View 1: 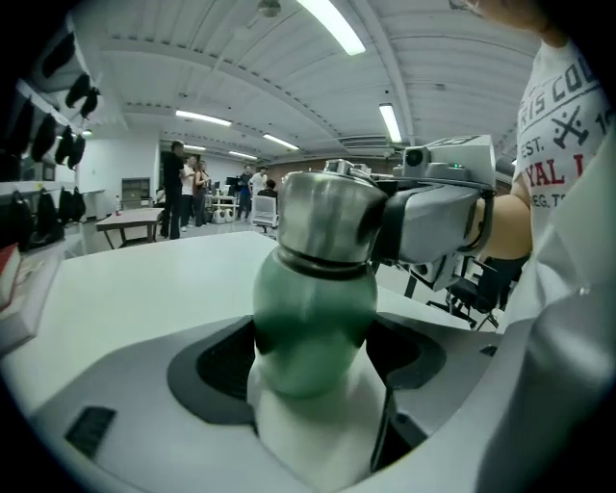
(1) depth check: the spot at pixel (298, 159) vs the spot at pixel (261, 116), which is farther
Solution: spot at pixel (298, 159)
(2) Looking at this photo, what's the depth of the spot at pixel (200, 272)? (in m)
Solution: 0.21
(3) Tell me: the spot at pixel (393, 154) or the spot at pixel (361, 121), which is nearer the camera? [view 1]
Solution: spot at pixel (361, 121)
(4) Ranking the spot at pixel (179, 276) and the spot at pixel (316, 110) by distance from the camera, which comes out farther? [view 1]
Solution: spot at pixel (316, 110)
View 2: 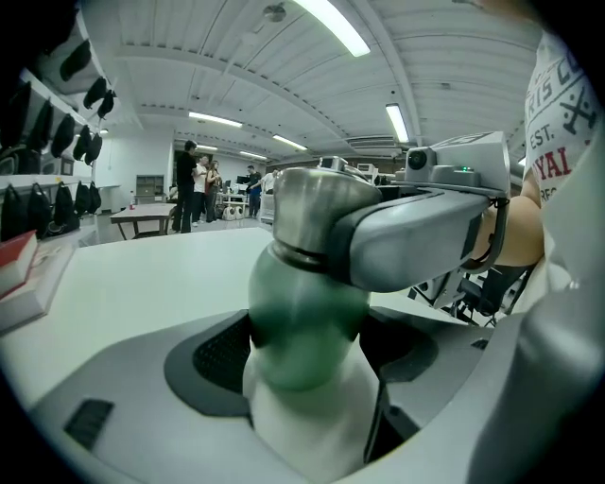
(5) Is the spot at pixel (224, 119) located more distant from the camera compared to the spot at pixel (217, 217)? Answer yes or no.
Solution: no
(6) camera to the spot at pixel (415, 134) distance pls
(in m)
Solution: 2.11
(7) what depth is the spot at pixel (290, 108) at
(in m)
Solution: 2.40
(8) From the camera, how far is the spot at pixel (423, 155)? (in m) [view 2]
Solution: 0.08
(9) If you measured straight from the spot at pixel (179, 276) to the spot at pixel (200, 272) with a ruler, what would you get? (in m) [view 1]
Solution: 0.04
